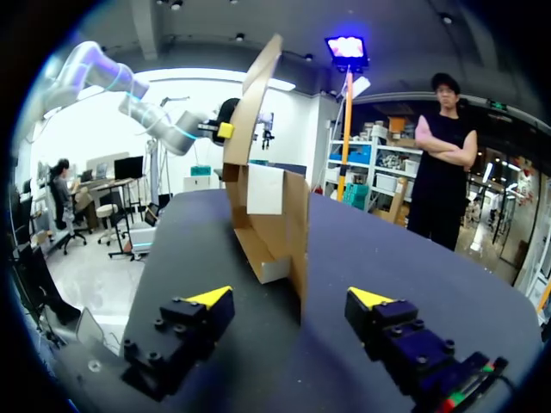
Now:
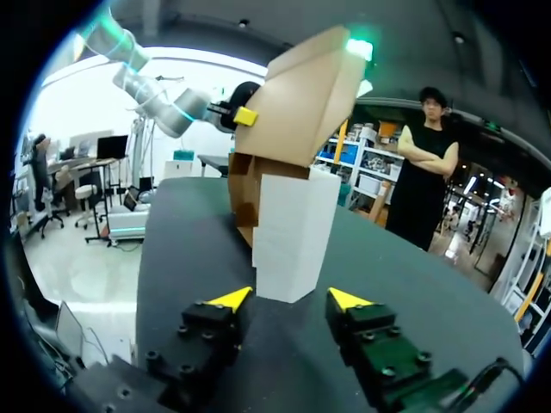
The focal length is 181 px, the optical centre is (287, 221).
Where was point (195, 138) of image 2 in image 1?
[210, 154]
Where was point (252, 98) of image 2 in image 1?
[233, 113]
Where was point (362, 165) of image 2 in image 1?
[377, 164]
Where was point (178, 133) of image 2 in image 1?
[183, 151]
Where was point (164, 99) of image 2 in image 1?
[166, 122]
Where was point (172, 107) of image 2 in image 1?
[174, 129]
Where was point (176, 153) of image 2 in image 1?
[192, 169]
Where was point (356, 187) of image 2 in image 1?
[374, 186]
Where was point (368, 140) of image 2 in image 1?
[379, 138]
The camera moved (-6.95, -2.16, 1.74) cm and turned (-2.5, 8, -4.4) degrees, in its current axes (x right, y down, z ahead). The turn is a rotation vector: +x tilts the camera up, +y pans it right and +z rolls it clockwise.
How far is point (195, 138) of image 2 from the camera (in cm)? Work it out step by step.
Same point in image 1: (210, 154)
Lens distortion: too large to triangulate
Depth ≈ 244.1 cm
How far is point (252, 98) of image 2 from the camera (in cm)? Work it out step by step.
Same point in image 1: (233, 113)
Lens distortion: too large to triangulate
Depth ≈ 26.0 cm
